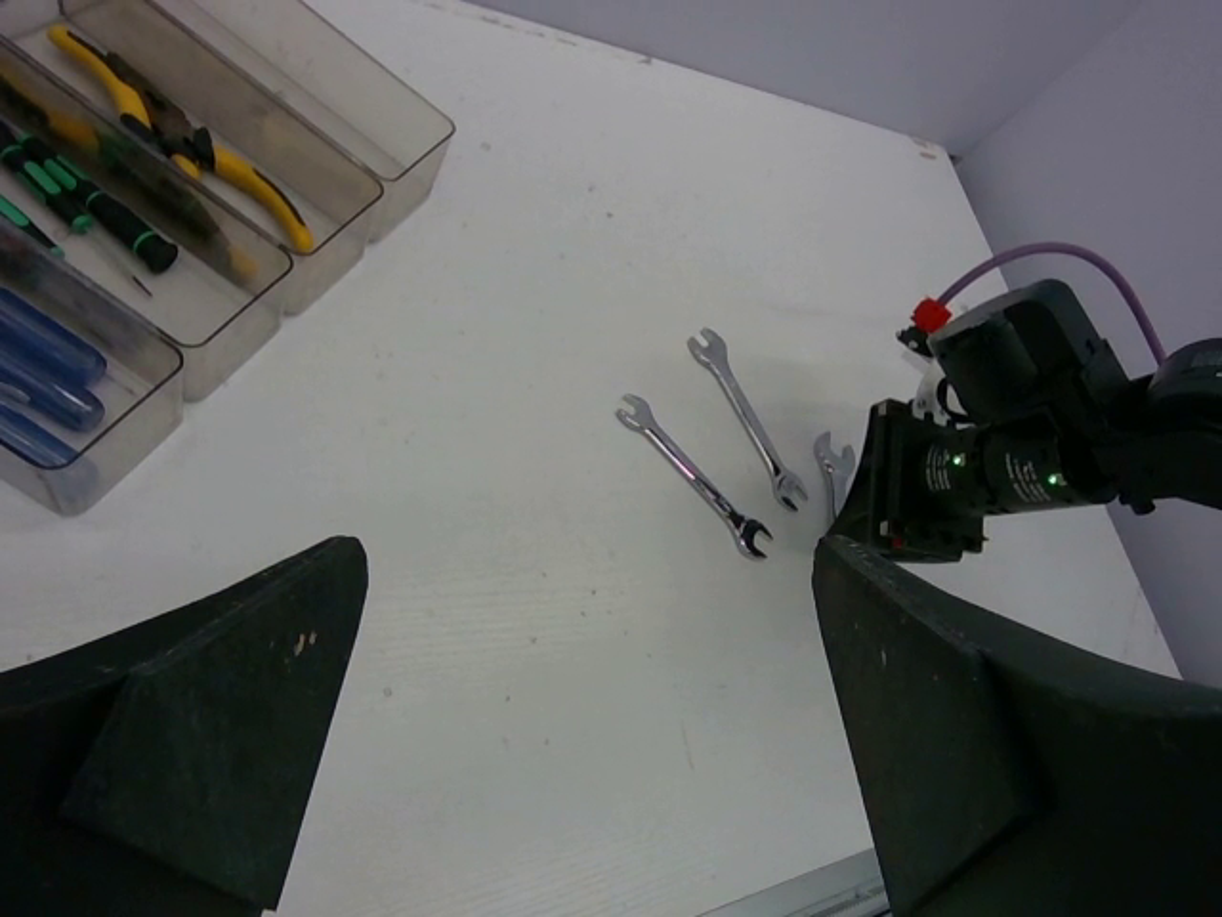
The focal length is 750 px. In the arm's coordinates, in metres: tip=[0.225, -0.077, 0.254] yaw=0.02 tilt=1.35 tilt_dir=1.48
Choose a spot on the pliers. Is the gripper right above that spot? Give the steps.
Pliers: pixel (149, 115)
Where the gripper would land: (355, 711)
Offset right in the image ≈ -0.165 m
Offset up in the image ≈ 0.323 m
Image right, in the arm's axes = (cos(yaw), sin(yaw)) = (cos(0.02), sin(0.02)) = (1.000, 0.020)
Image up, in the arm's axes = (-sin(yaw), cos(yaw)) = (-0.020, 1.000)
Move = offset right × image right + offset up × image up = -0.165 × (1.000, 0.020) + 0.323 × (-0.020, 1.000) = (-0.171, 0.320) m
Target = tip + move = (0.225, -0.077) + (-0.171, 0.320) = (0.054, 0.243) m
Length of the move = √((-0.171)² + 0.320²) = 0.363 m
Lined up (within 0.02 m)? 0.363 ≥ 0.02, so no
